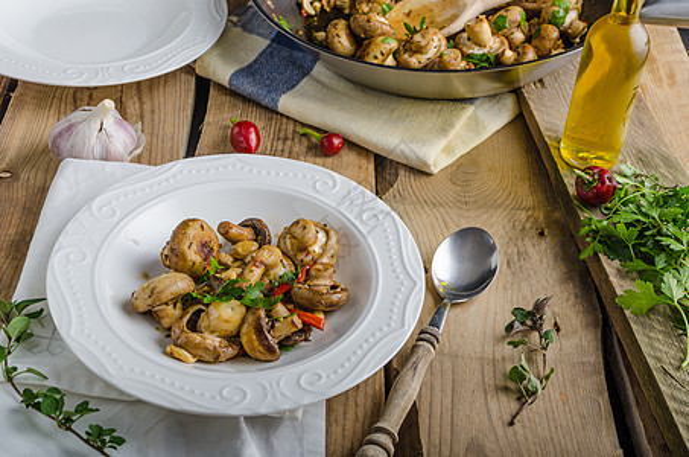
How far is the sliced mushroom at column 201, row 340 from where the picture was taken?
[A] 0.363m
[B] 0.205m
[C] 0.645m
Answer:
[C] 0.645m
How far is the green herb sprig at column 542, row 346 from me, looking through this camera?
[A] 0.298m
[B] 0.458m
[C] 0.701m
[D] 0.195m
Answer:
[C] 0.701m
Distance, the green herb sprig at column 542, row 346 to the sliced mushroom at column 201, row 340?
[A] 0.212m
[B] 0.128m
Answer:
[A] 0.212m
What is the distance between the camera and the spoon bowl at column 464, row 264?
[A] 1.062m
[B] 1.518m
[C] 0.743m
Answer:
[C] 0.743m
